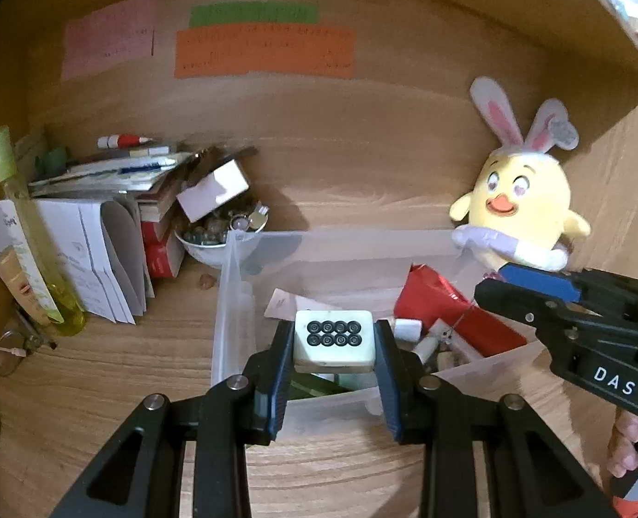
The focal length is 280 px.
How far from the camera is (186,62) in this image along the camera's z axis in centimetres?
23.9

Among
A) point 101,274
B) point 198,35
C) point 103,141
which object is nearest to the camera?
point 101,274

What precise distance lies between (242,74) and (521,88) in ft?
1.32

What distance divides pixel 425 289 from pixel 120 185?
10.92 inches

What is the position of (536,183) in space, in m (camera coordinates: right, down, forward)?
(0.260, -0.092, 0.259)

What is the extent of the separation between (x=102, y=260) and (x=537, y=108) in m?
0.60

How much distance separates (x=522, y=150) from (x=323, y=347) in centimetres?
36.4

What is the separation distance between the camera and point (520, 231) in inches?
10.84

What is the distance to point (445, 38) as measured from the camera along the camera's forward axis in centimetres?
25.4

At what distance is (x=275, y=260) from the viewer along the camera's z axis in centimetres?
26.4

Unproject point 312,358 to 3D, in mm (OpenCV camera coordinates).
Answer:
(-3, 40, 110)

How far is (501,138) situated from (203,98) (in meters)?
0.40

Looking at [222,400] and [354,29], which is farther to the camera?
[354,29]

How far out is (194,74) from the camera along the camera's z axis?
9.90 inches

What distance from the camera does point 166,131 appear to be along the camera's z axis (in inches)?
11.12

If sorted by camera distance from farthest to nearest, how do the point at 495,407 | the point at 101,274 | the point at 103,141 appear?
the point at 103,141
the point at 101,274
the point at 495,407

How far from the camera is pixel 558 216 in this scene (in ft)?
0.83

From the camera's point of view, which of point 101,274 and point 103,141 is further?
point 103,141

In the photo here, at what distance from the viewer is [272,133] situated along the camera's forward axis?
31.3 cm

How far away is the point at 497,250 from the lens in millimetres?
283

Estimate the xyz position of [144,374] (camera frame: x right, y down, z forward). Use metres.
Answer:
(-0.154, 0.100, 0.199)

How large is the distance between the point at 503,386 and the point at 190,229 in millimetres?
352

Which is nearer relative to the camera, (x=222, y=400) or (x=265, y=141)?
(x=222, y=400)
